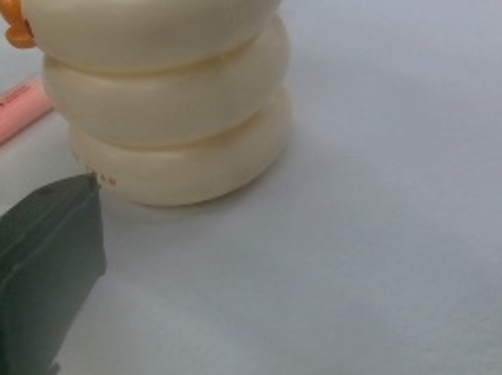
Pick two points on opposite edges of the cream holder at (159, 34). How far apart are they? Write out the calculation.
Physical size ≈ 8.9 cm
Edge pixels: (44, 60), (287, 53)
Size in pixels = √((287 - 44)² + (60 - 53)²) = 243 px
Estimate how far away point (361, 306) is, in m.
0.16
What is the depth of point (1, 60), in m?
0.32
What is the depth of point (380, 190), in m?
0.20
